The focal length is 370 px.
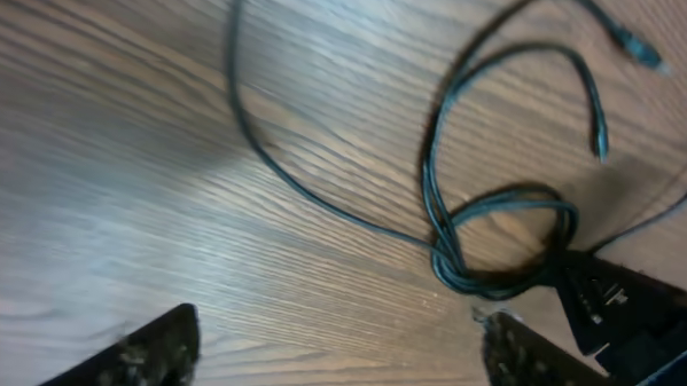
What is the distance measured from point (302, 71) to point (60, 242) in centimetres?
15.4

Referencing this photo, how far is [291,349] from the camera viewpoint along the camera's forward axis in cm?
28.1

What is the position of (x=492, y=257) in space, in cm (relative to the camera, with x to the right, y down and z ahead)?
(12.0, 5.2, 29.8)

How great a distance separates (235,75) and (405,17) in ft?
0.298

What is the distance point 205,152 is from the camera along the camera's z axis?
194 mm

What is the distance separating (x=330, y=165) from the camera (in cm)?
21.8

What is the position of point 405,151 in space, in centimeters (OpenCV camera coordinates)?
(3.8, -2.5, 22.8)

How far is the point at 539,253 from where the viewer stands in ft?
1.026

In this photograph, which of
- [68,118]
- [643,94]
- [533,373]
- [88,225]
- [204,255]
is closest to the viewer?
[533,373]

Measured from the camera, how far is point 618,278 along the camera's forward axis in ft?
0.812

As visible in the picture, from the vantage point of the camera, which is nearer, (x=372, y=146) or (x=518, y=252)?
(x=372, y=146)

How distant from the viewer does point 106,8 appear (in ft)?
0.507

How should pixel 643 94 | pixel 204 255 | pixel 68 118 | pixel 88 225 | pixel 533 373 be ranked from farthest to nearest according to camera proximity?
pixel 643 94 → pixel 204 255 → pixel 88 225 → pixel 68 118 → pixel 533 373

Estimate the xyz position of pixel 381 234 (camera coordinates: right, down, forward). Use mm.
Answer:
(26, 28, 254)

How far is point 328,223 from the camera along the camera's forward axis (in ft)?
0.778

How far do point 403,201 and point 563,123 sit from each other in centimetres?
12.5

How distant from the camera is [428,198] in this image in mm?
249

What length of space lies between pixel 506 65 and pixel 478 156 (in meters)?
0.058

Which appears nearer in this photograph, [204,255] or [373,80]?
[373,80]

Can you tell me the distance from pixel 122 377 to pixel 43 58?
0.155 m

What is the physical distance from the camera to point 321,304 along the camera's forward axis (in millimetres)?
268

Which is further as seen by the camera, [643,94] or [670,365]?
[643,94]

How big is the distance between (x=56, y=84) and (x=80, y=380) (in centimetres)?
15.4
